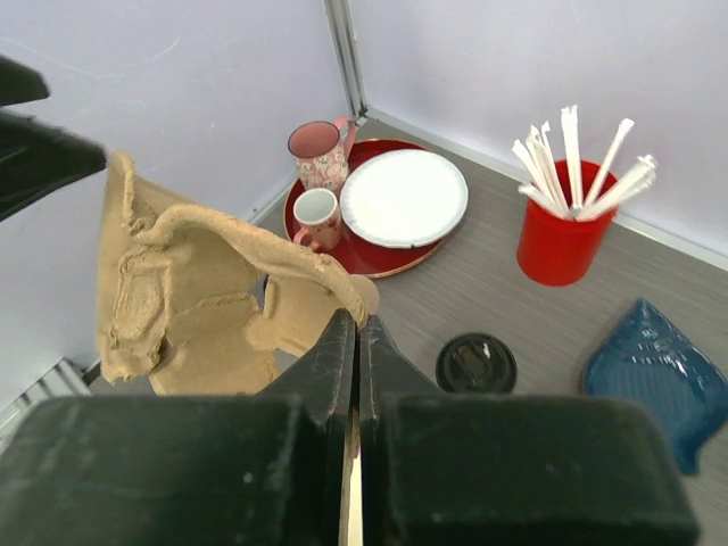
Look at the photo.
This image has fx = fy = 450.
> Work out which of the surface at x=55, y=509 and the surface at x=602, y=77 is closer to the camera. Answer in a sentence.
The surface at x=55, y=509 is in front.
> How far does the surface at x=3, y=322 lie from the point of view of this shot? I need it in cm. Tell me briefly.
61.6 cm from the camera.
> Find the depth of the surface at x=627, y=271. I need it in cm. Answer in a sentence.
I'd say 64.4 cm.
> How far back from the lens is the surface at x=427, y=178? I need it in cm. Tell me briefly.
Roughly 75.7 cm.
> Using depth, how far is the surface at x=602, y=77 from the surface at x=557, y=308? I need it in cm. Answer in a sentence.
It's about 31.5 cm.
